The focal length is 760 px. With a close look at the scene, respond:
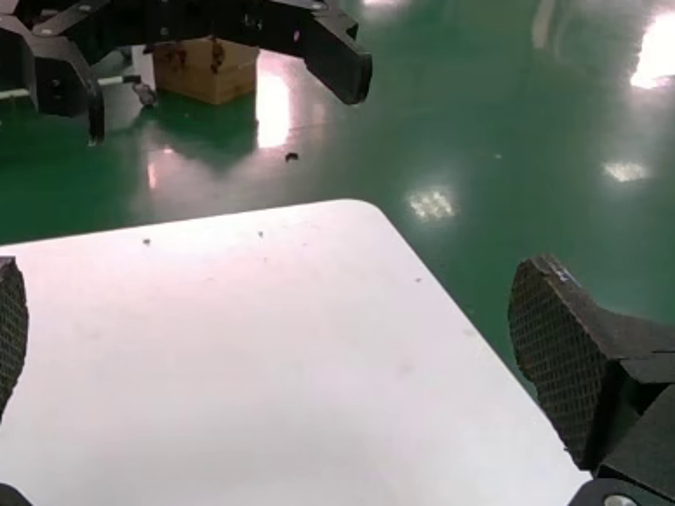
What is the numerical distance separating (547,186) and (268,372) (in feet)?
6.813

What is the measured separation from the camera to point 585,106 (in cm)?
330.0

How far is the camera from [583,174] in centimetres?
280.2

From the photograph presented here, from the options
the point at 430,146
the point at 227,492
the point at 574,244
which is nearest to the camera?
the point at 227,492

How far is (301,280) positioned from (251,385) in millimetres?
200

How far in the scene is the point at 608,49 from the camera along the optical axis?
3851 millimetres

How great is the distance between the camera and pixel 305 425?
0.778 metres

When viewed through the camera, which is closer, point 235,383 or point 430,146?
point 235,383

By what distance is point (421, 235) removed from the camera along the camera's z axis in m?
2.437

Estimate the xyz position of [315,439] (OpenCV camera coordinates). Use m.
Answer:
(-0.025, 0.185, 0.764)

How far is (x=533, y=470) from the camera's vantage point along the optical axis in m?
0.750

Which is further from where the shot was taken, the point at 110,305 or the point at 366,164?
the point at 366,164

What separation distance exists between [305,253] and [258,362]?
22.7 cm

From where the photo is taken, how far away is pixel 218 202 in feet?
8.419

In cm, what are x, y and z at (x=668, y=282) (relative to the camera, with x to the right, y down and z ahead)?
(90.8, 8.1, 228.6)

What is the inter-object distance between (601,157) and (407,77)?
38.98 inches

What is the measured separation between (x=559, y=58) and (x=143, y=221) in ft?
7.465

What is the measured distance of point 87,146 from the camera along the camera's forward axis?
2.870 meters

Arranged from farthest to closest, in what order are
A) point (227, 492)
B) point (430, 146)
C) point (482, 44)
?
point (482, 44), point (430, 146), point (227, 492)

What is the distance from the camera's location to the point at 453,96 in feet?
10.971

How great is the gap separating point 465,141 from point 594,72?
99.8 cm

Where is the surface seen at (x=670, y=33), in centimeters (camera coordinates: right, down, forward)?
(162.9, -109.5, 404.7)

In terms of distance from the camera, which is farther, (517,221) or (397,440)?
(517,221)
